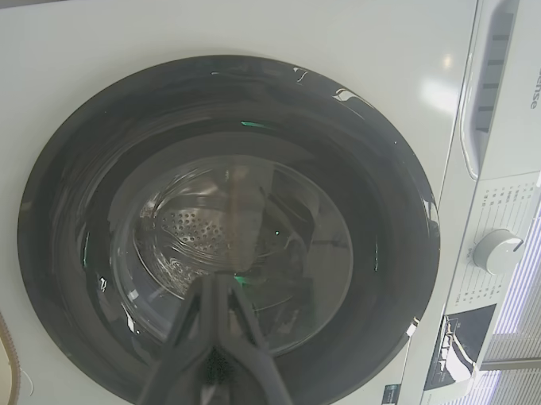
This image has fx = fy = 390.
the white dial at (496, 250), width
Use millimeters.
roughly 49 mm
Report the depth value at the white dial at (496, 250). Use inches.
roughly 17.1 in
